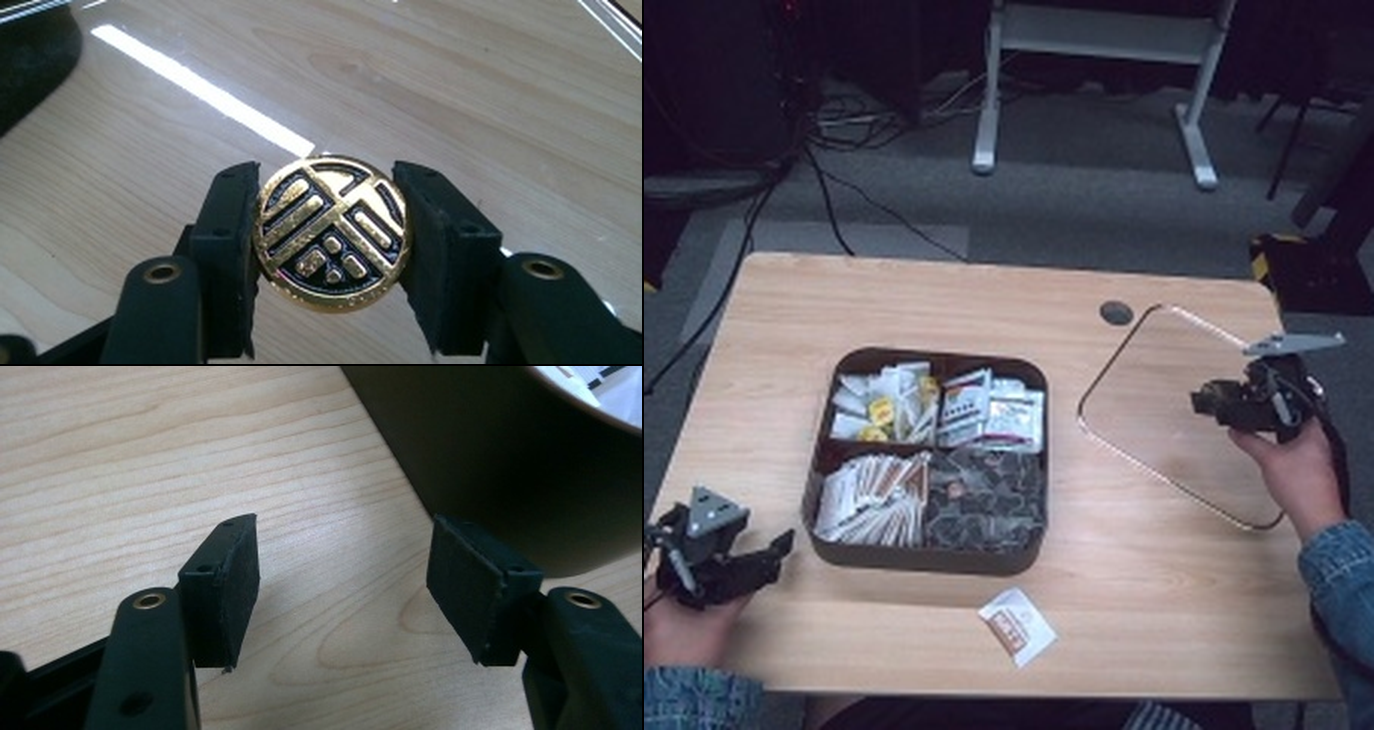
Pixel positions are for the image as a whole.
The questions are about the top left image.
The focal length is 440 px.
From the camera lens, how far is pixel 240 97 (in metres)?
0.229

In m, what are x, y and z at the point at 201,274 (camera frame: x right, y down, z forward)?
(-0.020, 0.015, 0.071)

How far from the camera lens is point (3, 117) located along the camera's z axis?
0.210 meters

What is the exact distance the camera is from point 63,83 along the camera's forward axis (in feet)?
0.761

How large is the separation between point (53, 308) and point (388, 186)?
0.537 ft

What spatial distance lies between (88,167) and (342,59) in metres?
0.145

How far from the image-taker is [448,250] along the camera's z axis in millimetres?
74

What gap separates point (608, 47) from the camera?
248mm

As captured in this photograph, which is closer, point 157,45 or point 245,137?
point 245,137

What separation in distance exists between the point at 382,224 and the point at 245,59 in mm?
180

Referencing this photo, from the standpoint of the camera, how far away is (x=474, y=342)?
7.9cm

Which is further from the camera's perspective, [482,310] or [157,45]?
[157,45]

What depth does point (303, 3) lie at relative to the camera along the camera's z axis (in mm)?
262

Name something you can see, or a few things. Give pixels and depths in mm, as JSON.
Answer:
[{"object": "lid", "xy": [332, 234], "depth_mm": 87}]

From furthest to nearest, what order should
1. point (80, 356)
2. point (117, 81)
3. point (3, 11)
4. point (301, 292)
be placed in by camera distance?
point (117, 81), point (3, 11), point (301, 292), point (80, 356)

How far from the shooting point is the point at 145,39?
9.75 inches

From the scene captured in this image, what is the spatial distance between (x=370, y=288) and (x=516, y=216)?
0.467 ft

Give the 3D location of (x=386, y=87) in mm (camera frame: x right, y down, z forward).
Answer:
(34, -50, 233)
